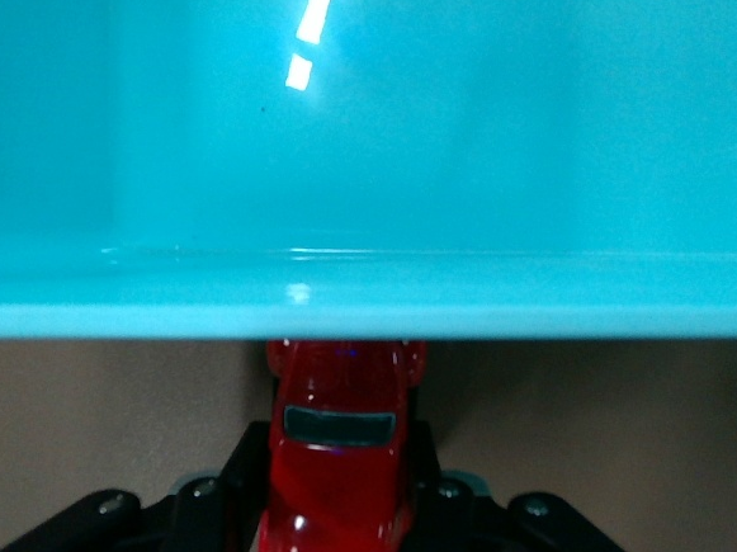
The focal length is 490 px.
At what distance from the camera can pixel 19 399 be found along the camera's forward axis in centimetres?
16.6

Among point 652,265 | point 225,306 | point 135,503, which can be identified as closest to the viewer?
point 225,306

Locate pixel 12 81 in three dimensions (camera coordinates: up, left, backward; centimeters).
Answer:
(6.2, 11.5, -15.7)

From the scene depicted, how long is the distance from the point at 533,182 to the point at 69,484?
7.37 inches

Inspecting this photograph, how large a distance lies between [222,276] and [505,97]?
0.109 meters

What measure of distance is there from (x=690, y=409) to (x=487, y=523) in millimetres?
103

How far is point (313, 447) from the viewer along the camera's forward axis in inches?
4.83

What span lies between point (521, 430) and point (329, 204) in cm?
10.1

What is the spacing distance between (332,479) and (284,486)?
0.039 feet

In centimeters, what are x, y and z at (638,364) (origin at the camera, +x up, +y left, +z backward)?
(-3.1, -9.3, -16.8)

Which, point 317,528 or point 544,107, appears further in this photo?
point 544,107

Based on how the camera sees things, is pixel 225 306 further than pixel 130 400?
No

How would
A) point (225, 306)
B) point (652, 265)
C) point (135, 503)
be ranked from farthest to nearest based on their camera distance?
point (652, 265)
point (135, 503)
point (225, 306)

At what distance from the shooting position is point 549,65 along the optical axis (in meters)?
0.162

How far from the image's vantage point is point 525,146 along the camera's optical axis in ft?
0.534

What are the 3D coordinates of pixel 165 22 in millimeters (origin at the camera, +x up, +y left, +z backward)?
(83, 66, -159)

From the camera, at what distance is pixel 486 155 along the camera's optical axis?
0.533 ft

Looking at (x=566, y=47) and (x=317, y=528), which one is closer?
(x=317, y=528)

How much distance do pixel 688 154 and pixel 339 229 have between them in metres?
0.121

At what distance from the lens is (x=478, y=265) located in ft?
0.467

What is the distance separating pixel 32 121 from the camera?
156 millimetres

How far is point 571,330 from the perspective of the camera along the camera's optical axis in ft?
0.221

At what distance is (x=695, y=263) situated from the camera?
0.162 m
